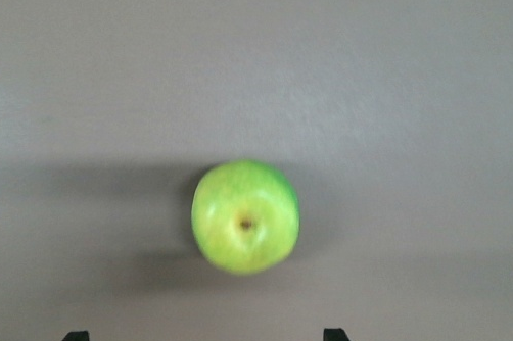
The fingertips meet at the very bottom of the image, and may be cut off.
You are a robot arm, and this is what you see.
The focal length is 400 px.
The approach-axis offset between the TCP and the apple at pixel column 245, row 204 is 4.3 inches.
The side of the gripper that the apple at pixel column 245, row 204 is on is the right.
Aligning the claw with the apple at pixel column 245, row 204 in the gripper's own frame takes 0.8 inches right and 1.6 inches up.
